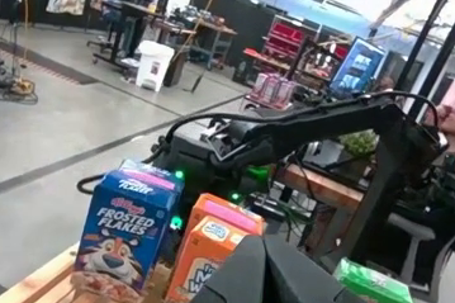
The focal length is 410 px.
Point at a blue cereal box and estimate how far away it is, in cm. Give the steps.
Pixel: (137, 193)
Edge pixels: (100, 293), (147, 165)
Apparent size = sqrt((147 - 100)^2 + (293 - 165)^2) = 136 px
Physical size ≈ 14.0 cm
Depth = focal length * physical size / apparent size = 410 * 14.0 / 136 = 42.2 cm
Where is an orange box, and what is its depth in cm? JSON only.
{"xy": [213, 238], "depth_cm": 36.5}
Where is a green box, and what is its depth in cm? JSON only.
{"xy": [387, 294], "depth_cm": 37.7}
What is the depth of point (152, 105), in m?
5.103
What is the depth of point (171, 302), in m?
0.396
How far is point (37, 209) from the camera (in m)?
2.339
